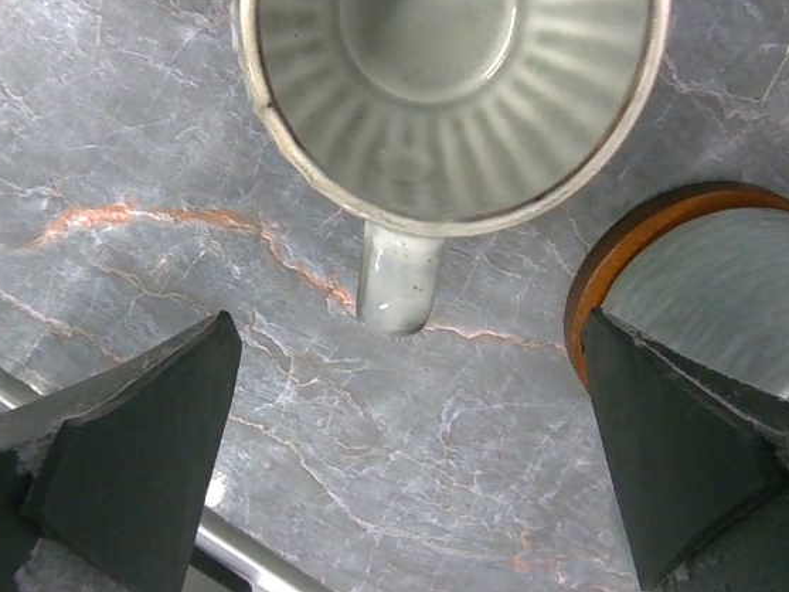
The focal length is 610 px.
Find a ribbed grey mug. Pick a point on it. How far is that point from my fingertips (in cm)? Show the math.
Where the fingertips would meet: pixel (409, 326), depth ~ 15.0 cm
Ribbed grey mug: pixel (451, 36), depth ~ 19.0 cm
Ahead = object depth - fingertip depth = 19.0 - 15.0 = 4.0 cm
Right of the fingertips ~ 1.2 cm
Down from the fingertips ~ -8.5 cm
Straight-line distance = sqrt(ahead**2 + right**2 + down**2) = sqrt(4.0**2 + 1.2**2 + (-8.5)**2) = 9.5 cm
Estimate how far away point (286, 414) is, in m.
0.255
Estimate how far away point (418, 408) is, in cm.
25.9
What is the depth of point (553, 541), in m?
0.299
